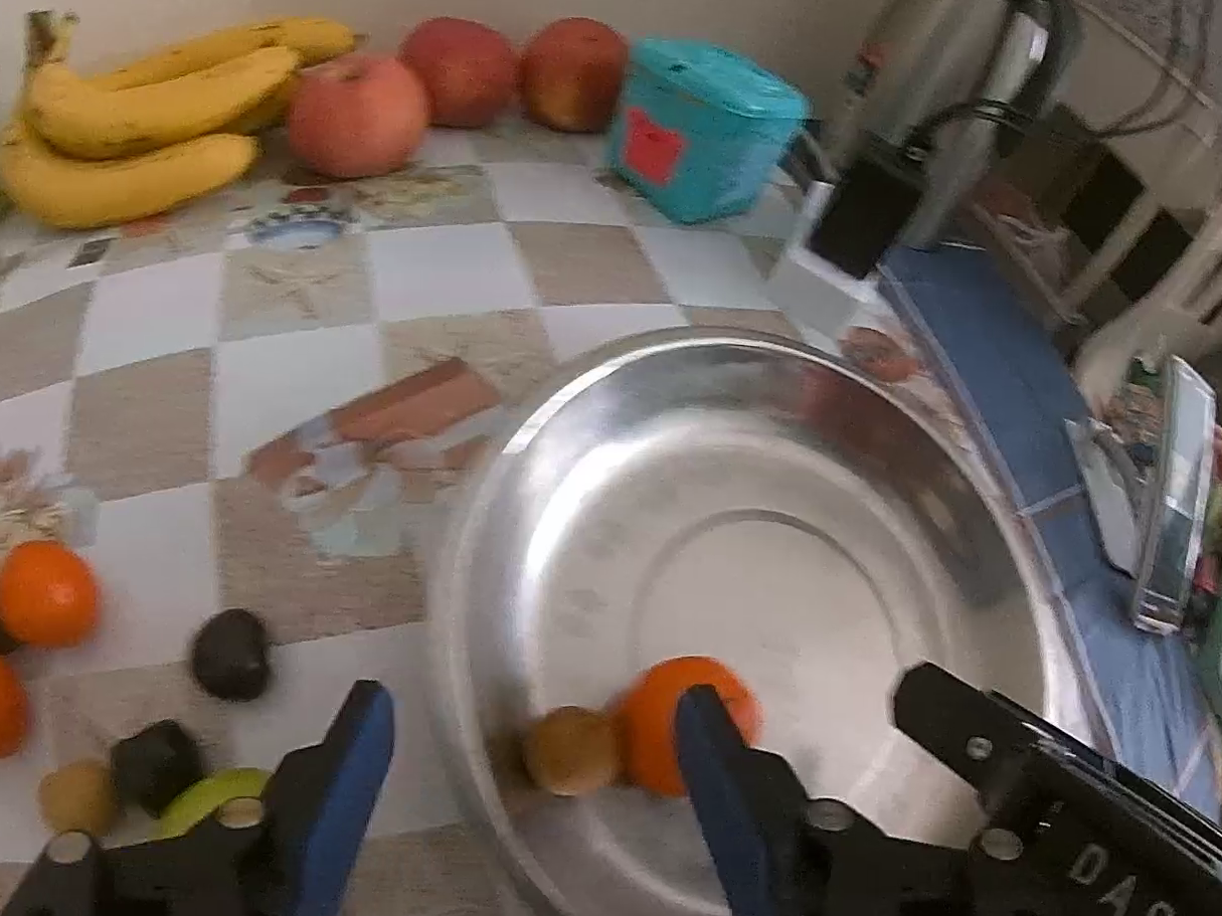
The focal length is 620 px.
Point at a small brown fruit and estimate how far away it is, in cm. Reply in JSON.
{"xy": [570, 748], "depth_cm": 15.3}
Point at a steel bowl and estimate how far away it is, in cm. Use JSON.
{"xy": [716, 344], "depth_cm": 21.0}
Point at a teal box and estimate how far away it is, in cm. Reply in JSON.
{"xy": [701, 125], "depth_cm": 24.1}
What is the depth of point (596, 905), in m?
0.137
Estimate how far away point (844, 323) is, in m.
0.268
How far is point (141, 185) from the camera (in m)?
0.227
